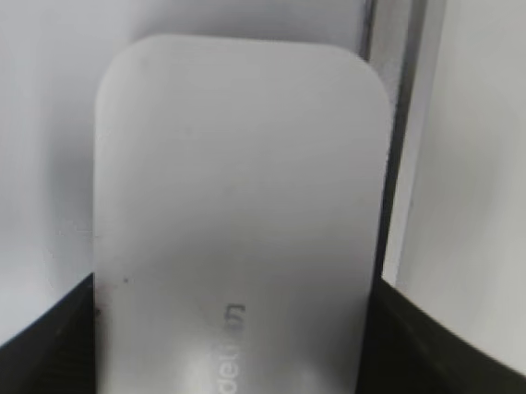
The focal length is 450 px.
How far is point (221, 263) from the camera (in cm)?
9.4
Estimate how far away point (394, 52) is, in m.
0.12
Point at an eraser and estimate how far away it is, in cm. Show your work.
Position in the image: (239, 231)
Opposite edges: (94, 238), (375, 243)
Apparent size = sqrt((375 - 94)^2 + (243 - 238)^2) = 281 px
Physical size ≈ 5.9 cm
Distance from the camera = focal length * physical size / apparent size = 450 * 5.9 / 281 = 9.4 cm
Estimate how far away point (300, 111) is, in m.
0.09
